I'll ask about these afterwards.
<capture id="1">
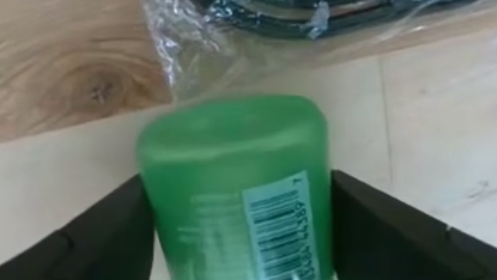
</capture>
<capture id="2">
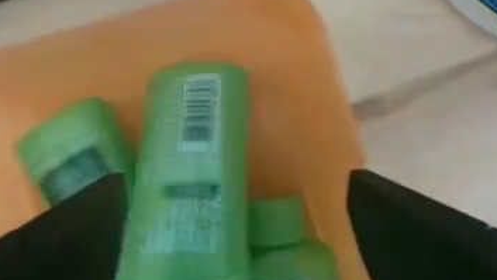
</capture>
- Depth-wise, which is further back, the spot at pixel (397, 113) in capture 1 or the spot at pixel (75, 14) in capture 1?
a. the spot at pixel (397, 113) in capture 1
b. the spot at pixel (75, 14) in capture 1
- a.
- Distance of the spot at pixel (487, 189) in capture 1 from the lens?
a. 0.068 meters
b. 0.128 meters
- b.
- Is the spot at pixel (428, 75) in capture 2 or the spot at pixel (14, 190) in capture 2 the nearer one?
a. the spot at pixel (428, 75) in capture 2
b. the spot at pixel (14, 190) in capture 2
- b.
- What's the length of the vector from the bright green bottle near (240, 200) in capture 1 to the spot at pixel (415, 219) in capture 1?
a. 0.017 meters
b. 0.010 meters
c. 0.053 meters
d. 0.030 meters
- d.
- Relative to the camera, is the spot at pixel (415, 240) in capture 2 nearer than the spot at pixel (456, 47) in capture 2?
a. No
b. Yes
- b.
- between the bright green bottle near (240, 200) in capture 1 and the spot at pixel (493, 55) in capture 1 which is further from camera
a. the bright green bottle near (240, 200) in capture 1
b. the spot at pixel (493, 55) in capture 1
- b.
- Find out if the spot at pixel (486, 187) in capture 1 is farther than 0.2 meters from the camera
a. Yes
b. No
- b.
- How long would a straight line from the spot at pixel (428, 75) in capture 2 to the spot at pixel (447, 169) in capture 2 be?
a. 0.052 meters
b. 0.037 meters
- b.
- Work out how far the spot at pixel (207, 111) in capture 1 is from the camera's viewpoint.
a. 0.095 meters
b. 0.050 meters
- a.
